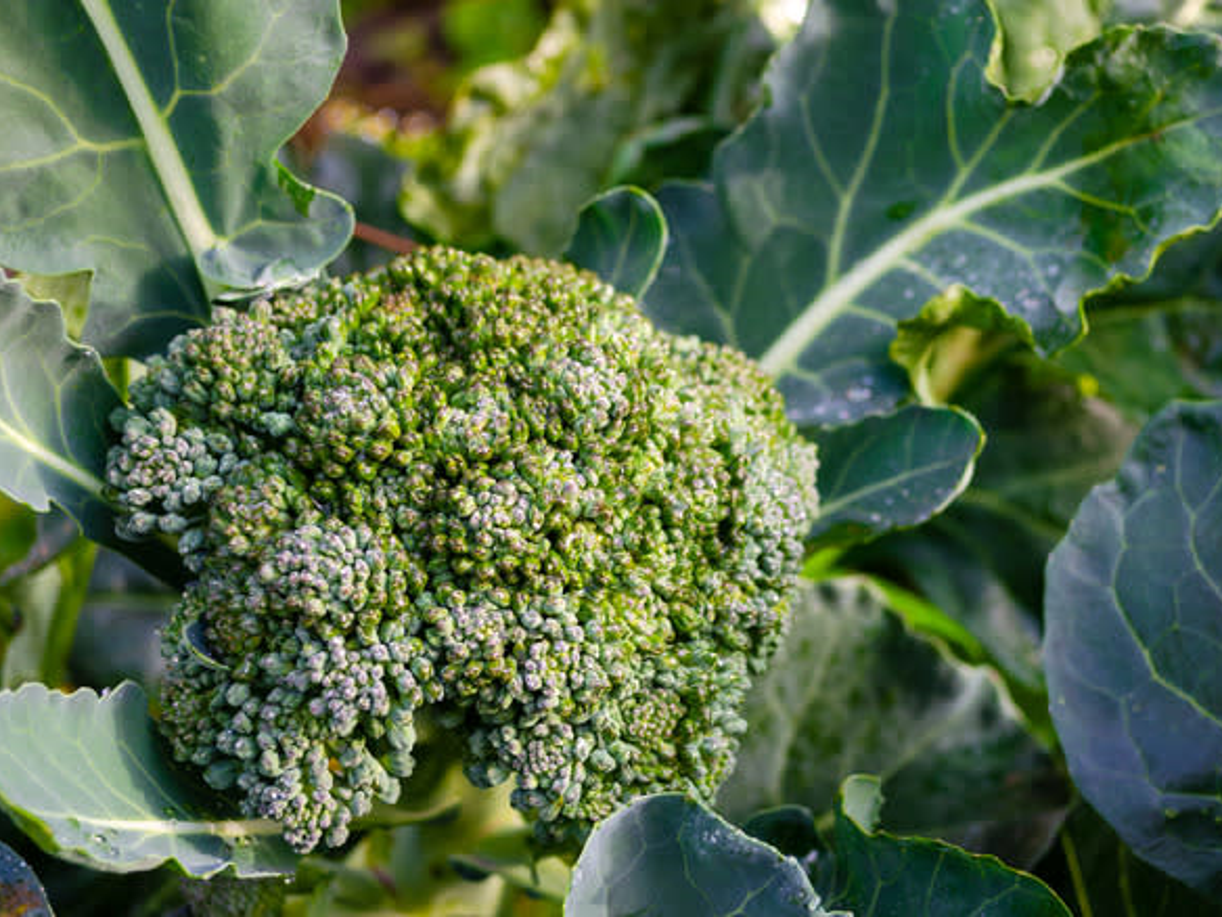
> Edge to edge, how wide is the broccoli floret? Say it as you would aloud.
thirteen centimetres
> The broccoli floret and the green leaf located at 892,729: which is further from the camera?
the green leaf
